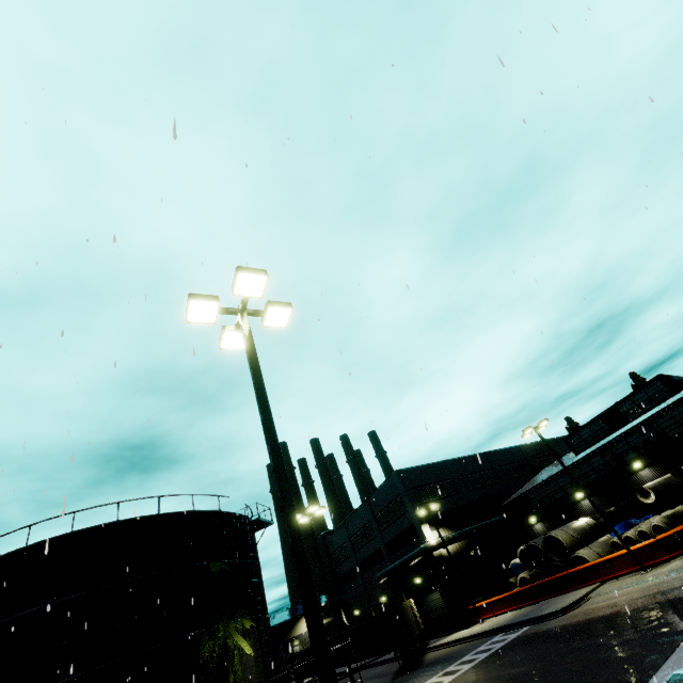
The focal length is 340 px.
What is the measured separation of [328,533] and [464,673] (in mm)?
40406

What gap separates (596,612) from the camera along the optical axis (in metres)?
17.8

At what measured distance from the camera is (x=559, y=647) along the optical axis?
15.0 metres

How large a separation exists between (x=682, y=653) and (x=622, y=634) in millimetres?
4346

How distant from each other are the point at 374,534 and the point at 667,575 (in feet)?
103

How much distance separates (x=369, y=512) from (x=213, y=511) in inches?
1063

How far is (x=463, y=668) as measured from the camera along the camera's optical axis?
18.8 m

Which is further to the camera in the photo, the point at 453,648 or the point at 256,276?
the point at 453,648

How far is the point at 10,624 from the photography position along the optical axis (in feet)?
51.6

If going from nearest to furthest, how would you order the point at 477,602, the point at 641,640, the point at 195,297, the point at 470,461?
the point at 195,297
the point at 641,640
the point at 477,602
the point at 470,461

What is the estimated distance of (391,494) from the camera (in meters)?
41.0

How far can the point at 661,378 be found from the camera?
29594 millimetres

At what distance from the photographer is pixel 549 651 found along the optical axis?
15.1 m

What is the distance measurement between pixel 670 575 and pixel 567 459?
71.6 feet

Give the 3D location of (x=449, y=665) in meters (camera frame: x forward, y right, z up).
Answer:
(20.97, 6.65, -19.89)

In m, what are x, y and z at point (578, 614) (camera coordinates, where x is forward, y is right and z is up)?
(18.92, 13.16, -15.11)

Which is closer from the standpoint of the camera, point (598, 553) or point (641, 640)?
point (641, 640)

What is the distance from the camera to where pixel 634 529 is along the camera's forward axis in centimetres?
2472

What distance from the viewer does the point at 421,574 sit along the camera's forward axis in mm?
36375

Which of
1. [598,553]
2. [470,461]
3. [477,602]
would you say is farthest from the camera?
[470,461]

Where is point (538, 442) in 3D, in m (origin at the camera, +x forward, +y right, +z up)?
(55.09, 31.76, -16.27)

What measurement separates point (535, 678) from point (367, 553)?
35.5 m
